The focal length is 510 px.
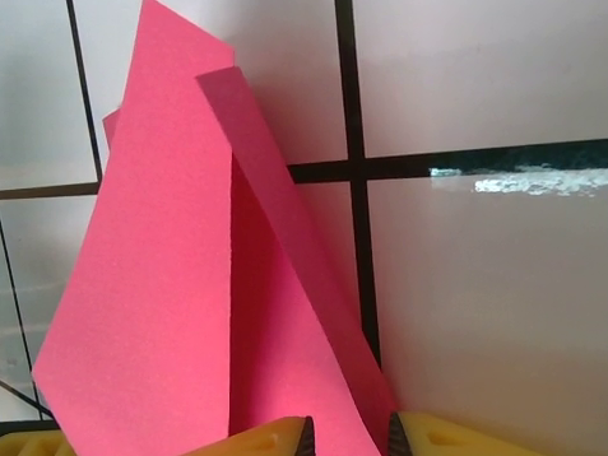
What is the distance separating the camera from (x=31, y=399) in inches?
9.77

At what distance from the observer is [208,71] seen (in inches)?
3.69

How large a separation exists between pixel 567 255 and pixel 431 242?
2.2 cm

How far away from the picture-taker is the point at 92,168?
163mm

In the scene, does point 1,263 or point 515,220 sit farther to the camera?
point 1,263

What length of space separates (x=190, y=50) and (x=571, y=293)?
0.256ft

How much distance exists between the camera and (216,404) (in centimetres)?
11.7

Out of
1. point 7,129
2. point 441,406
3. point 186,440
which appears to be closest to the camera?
point 441,406

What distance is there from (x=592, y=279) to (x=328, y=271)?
4.7cm

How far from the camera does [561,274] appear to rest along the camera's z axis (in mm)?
71

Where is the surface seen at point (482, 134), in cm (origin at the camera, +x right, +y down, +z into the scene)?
(2.7, -1.4, 7.6)

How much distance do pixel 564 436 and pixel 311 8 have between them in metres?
0.085

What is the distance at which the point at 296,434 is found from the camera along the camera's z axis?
0.080 metres

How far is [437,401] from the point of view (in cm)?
8.9

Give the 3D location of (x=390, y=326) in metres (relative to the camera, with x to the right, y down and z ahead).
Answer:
(0.016, 0.019, 0.094)

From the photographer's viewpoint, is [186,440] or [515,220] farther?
[186,440]

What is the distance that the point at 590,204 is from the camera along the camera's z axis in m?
0.067

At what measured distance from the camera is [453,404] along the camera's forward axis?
87 mm

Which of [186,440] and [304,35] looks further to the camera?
[186,440]

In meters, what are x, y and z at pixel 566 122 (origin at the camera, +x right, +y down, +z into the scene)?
(0.036, -0.015, 0.067)

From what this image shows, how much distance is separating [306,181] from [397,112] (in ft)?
0.081

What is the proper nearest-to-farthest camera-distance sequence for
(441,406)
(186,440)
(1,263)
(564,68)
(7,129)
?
(564,68), (441,406), (186,440), (7,129), (1,263)

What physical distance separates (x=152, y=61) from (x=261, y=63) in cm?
2.1
